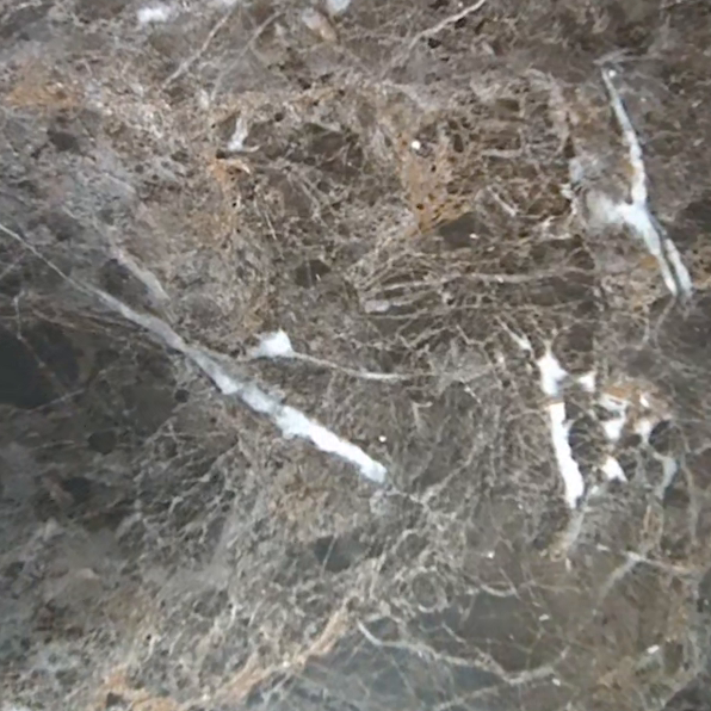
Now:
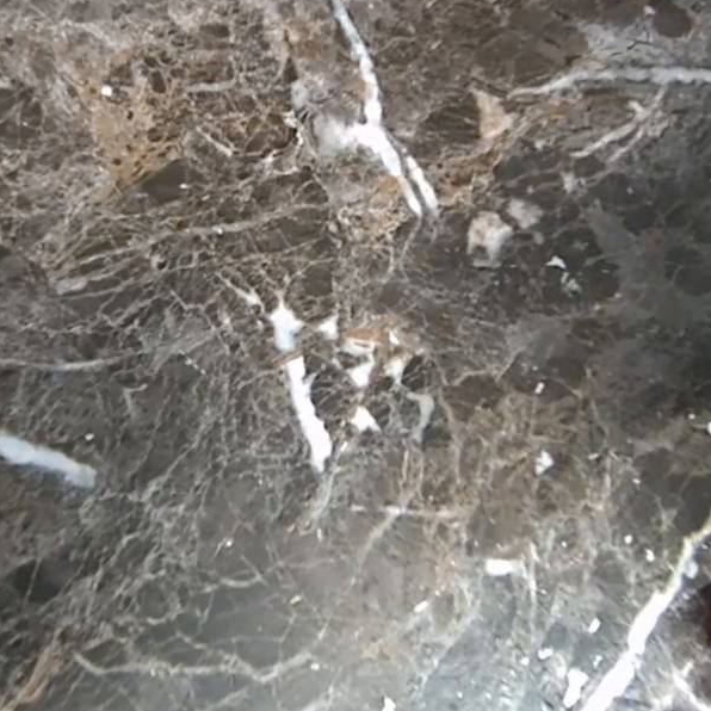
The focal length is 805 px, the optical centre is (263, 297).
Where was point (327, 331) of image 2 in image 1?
[586, 383]
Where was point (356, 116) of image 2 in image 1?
[623, 196]
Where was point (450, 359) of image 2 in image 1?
[693, 429]
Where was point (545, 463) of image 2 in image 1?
out of view
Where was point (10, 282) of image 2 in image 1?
[328, 295]
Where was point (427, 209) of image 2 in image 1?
[681, 289]
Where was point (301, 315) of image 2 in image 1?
[565, 366]
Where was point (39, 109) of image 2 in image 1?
[361, 153]
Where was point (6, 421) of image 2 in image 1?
[318, 412]
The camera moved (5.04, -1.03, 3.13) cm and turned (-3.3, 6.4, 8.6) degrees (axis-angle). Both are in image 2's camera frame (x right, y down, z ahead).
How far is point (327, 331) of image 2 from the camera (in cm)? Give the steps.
In image 1: (586, 383)
Lens distortion: small
Without the rotation = (586, 383) rotated by (3.3, -6.4, -8.6) degrees = (491, 293)
Disparity in x = 491 - 327 = 164 px
Pixels from centre = 491 - 263 = 228 px
Depth = (focal length · move right - pixels from centre · move ahead) / disparity = (805 · 5.04 - 228 · 3.13) / 164 = (4057.2 - 713.64) / 164 = 3343.56 / 164 = 20.4 cm
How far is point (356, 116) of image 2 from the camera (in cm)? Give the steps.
In image 1: (623, 196)
Lens distortion: small, but non-square pixels can throw off triangulation
Estimated depth ≈ 22.3 cm
